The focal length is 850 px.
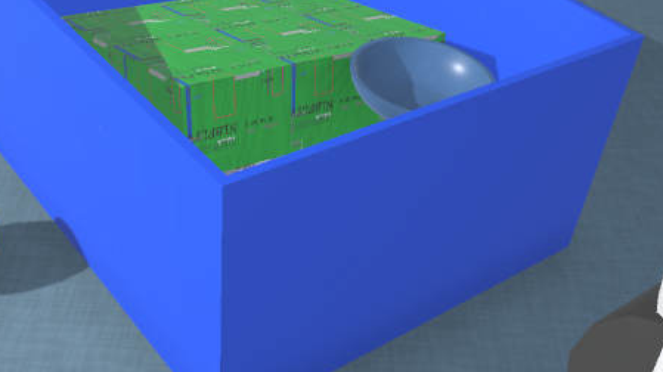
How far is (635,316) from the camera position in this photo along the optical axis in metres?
0.274

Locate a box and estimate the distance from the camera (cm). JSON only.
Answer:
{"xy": [247, 65], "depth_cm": 51.1}

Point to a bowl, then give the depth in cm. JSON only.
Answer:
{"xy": [412, 74], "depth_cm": 56.2}

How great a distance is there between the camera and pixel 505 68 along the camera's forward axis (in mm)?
617

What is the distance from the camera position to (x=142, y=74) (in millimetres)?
508

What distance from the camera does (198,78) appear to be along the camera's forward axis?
0.486 m

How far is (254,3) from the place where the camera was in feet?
2.109

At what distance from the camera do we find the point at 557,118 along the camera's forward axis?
20.20 inches

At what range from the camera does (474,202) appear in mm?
506

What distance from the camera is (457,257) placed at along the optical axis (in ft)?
1.734
